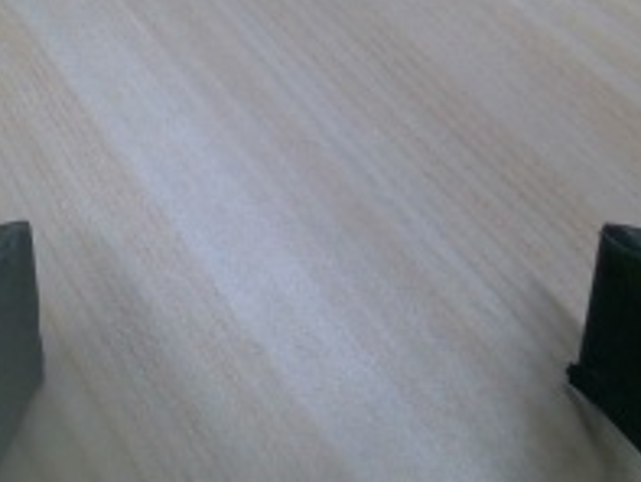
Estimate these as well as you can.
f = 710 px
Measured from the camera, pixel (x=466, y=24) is 13.7 cm away.
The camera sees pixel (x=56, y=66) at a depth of 12.5 cm.
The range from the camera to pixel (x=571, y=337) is 10.9 cm.
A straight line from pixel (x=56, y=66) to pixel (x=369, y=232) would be 6.5 cm long.
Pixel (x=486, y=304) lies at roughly 11.1 cm from the camera.
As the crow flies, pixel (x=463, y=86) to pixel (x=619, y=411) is 6.2 cm.
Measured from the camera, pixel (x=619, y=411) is 9.5 cm away.
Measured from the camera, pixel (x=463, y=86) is 13.0 cm away.
